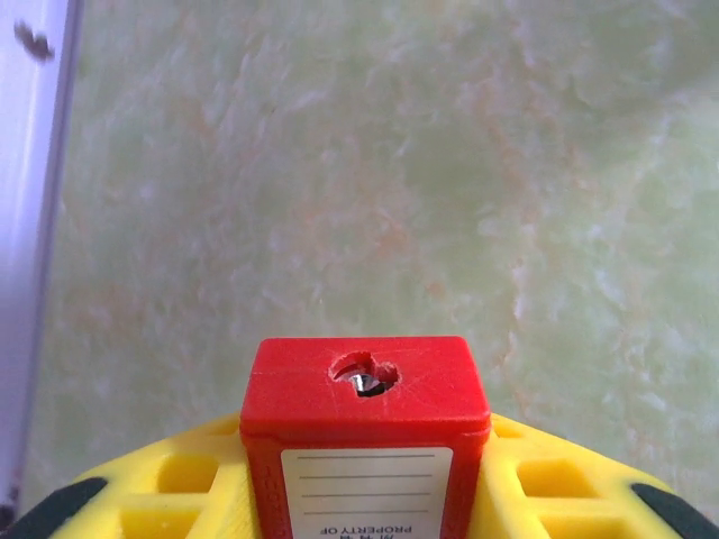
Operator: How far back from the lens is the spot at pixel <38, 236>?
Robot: 46.3 cm, roughly.
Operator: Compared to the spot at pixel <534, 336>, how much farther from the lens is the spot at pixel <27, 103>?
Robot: Around 17.5 cm deeper.
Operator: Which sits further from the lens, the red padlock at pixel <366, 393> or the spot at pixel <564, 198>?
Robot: The spot at pixel <564, 198>, by depth.
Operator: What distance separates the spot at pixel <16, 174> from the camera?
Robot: 44.8 cm from the camera.
